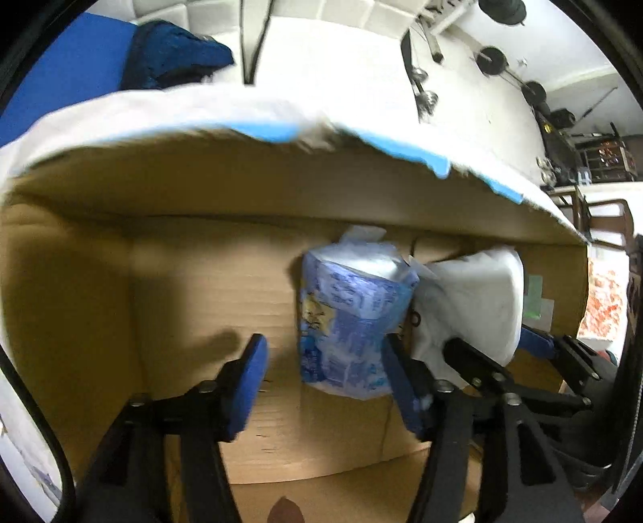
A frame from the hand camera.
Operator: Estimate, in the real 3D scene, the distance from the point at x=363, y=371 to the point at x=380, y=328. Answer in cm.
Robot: 2.9
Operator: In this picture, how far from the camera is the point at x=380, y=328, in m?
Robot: 0.132
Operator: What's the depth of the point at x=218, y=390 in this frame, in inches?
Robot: 3.0
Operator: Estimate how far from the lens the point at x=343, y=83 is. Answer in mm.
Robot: 457
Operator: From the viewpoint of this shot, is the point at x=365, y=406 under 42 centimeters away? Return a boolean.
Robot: true
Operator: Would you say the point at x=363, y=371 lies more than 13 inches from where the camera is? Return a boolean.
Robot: false
